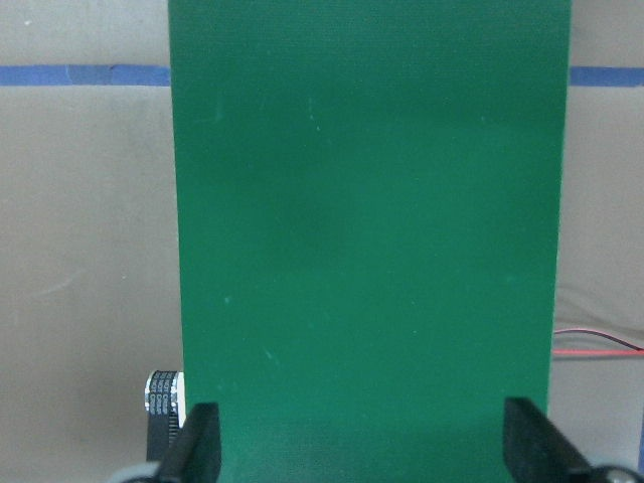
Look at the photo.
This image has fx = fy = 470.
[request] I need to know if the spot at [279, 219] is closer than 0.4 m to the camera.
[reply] Yep
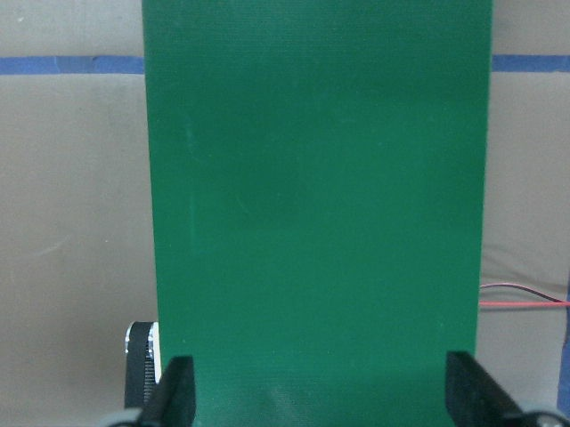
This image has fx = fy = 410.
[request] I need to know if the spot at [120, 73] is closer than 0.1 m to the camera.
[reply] Nope
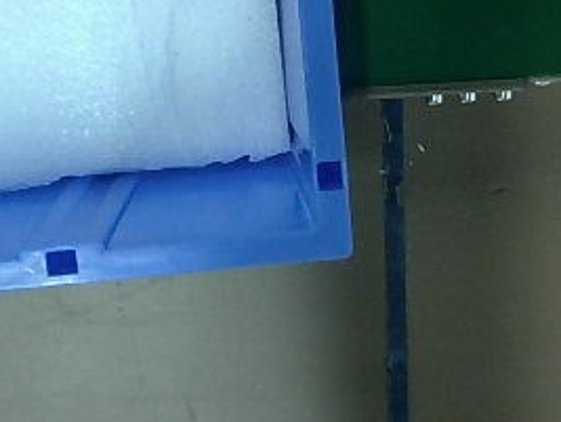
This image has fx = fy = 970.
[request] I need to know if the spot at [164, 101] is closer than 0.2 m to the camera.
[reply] Nope
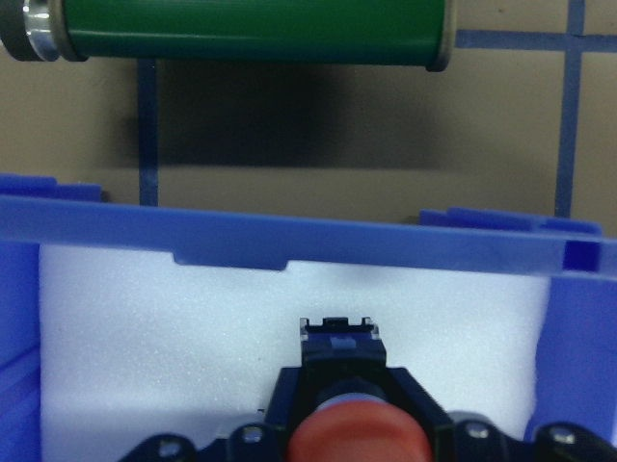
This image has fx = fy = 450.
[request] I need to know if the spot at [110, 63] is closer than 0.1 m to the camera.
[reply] Nope
